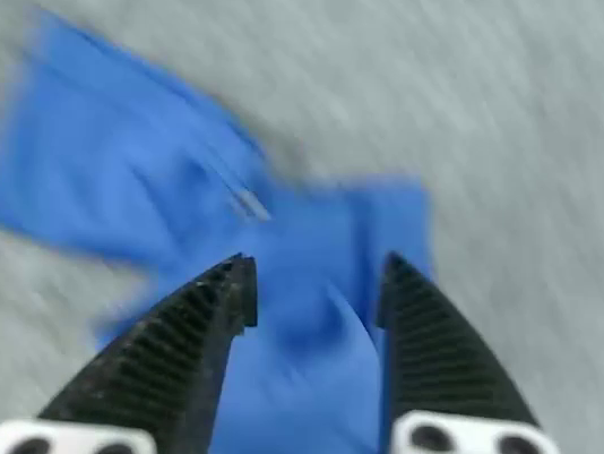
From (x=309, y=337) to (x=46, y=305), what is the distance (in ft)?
0.41

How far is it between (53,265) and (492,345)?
0.790 feet

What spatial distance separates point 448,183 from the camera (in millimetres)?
270

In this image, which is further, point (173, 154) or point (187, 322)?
point (173, 154)

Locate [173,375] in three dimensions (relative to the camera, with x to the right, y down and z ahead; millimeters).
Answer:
(-23, 27, 94)

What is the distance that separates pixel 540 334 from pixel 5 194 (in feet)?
0.96

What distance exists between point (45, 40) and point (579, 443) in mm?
386

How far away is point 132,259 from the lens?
0.771 ft

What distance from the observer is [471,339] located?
0.10 meters

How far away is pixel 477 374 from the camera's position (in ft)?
0.30

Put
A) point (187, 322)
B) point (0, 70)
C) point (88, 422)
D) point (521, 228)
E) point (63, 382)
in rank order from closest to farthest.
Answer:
point (88, 422) < point (187, 322) < point (0, 70) < point (63, 382) < point (521, 228)

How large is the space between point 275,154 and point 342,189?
0.04 meters

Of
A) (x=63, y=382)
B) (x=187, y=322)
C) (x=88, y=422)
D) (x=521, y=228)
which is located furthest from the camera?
(x=521, y=228)

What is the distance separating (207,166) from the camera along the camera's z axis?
232 millimetres

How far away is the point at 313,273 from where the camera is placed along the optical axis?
0.826 ft

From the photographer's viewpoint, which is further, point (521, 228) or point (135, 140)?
point (521, 228)

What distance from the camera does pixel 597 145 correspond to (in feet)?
0.93

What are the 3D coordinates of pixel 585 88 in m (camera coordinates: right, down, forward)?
(0.148, -0.072, 0.270)

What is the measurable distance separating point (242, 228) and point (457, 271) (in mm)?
122

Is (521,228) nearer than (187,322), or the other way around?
(187,322)

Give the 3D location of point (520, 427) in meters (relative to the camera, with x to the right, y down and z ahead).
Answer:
(0.033, 0.030, 0.081)

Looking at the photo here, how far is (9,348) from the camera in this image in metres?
0.24

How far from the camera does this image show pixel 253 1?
0.726ft
